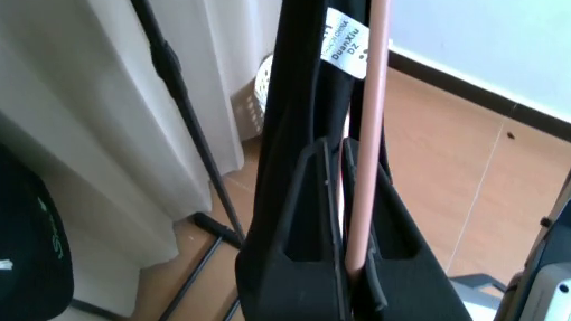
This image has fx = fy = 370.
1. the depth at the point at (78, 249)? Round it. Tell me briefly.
The depth is 33 in.
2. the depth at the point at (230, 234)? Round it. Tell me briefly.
The depth is 47 in.
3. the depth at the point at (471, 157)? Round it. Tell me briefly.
The depth is 52 in.
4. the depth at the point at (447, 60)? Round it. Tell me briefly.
The depth is 54 in.
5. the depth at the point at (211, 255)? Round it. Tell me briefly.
The depth is 47 in.
